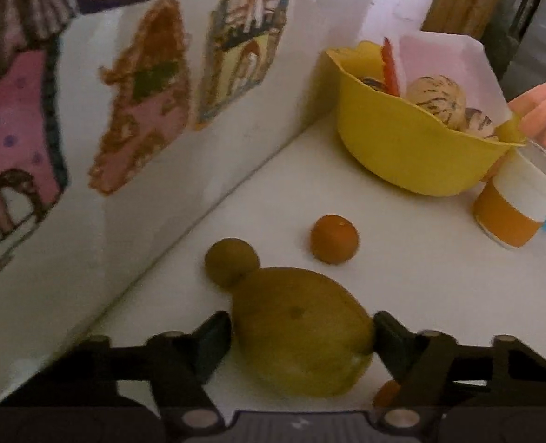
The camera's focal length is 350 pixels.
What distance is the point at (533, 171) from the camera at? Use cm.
~26 cm
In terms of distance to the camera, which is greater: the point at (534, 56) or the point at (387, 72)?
The point at (534, 56)
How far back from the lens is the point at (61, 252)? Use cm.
~9 cm
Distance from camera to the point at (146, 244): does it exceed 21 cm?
No
